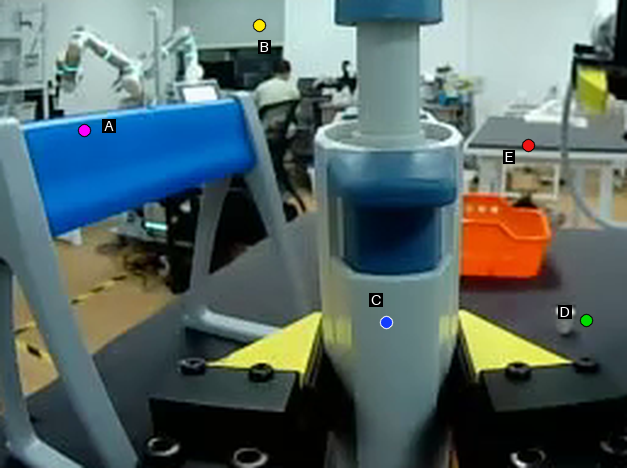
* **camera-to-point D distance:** 0.56 m.
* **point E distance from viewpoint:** 1.94 m.
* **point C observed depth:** 0.09 m.
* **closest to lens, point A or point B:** Point A.
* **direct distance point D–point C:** 0.57 m.
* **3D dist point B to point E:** 4.57 m.
